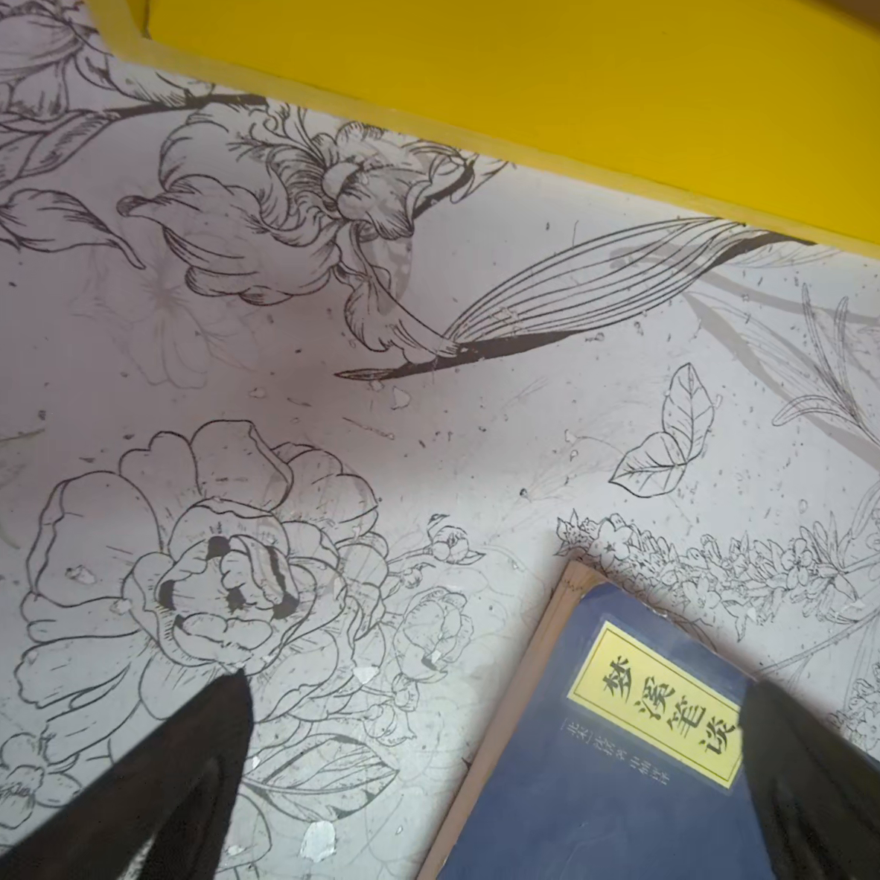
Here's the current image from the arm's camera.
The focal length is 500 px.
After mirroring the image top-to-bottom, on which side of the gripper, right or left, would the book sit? right
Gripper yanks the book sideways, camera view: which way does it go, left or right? left
